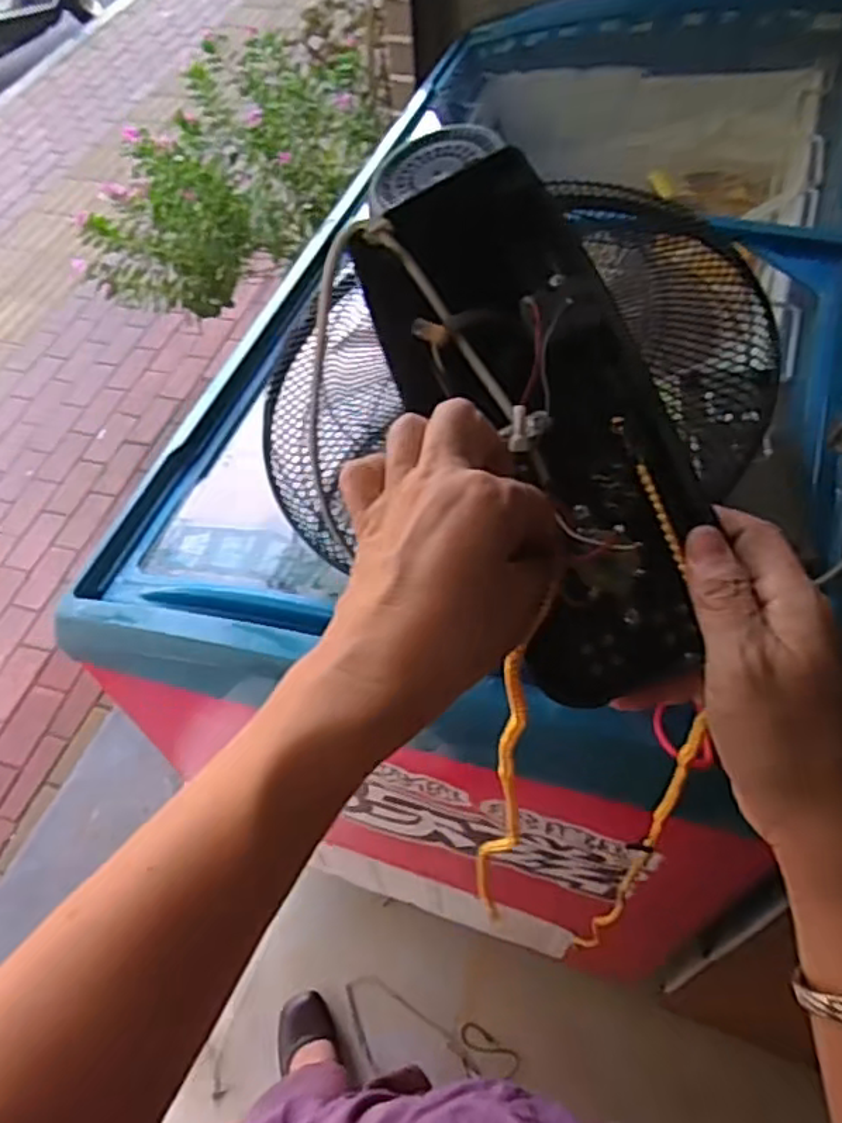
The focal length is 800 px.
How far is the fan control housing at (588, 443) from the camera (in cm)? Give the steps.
Opposite edges: (428, 186), (661, 680)
True size ≈ 24.5 cm
Apparent size = √((661 − 428)² + (680 − 186)²) = 546 px
Distance = focal length × true size / apparent size = 800 × 24.5 / 546 = 35.9 cm
